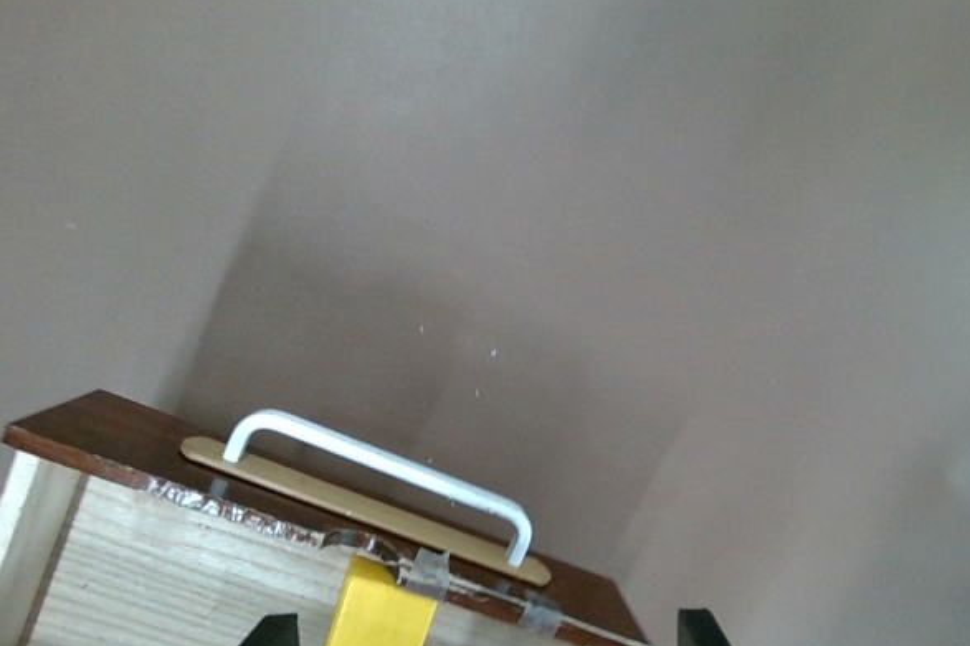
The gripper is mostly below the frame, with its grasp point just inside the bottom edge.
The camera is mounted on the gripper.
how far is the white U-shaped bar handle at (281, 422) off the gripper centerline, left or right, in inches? left: 4.4 in
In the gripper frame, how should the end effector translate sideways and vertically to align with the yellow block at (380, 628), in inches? left: 2.6 in, down: 3.2 in
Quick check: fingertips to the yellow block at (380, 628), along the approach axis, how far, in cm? around 15.8 cm
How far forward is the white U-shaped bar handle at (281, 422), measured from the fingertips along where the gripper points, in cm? around 16.0 cm
